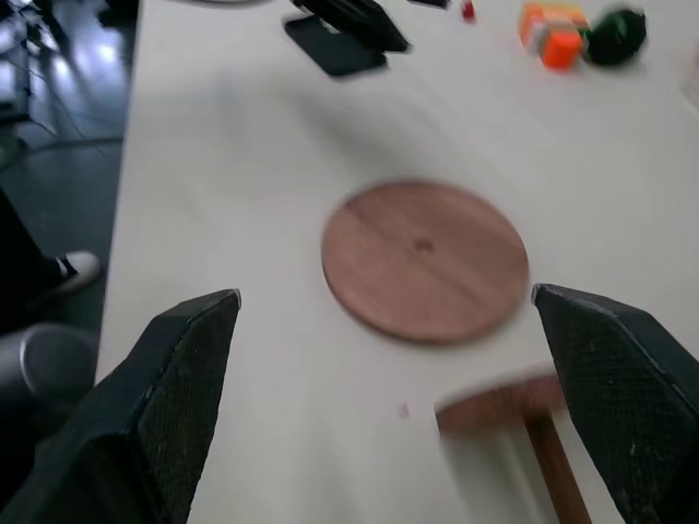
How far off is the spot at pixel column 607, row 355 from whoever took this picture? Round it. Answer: Roughly 3 inches from the viewpoint.
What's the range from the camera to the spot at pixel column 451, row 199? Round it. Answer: I'd estimate 13 inches.
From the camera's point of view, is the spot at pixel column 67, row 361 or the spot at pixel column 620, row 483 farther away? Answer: The spot at pixel column 67, row 361, I'd say.
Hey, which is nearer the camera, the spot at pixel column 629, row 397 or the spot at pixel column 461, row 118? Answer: The spot at pixel column 629, row 397 is closest.
